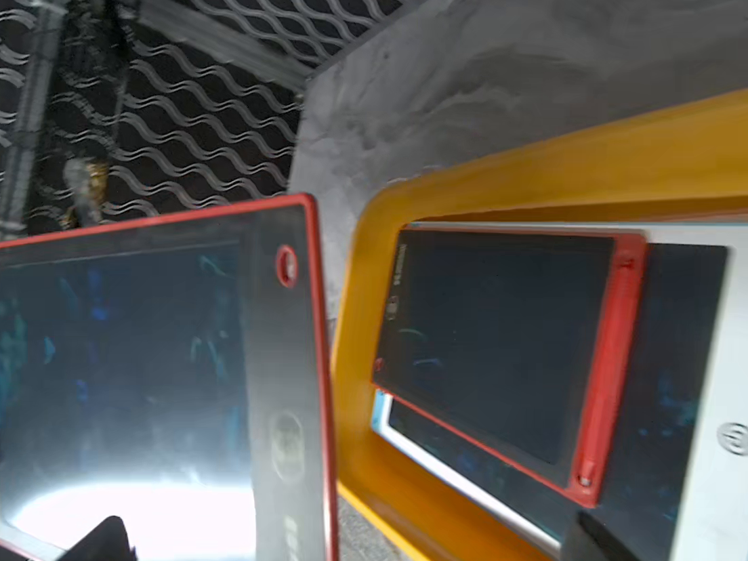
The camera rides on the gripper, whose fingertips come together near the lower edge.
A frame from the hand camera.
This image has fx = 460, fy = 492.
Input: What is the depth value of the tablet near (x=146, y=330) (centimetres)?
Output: 18.3
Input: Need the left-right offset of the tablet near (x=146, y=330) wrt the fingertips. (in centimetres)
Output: left: 8.4
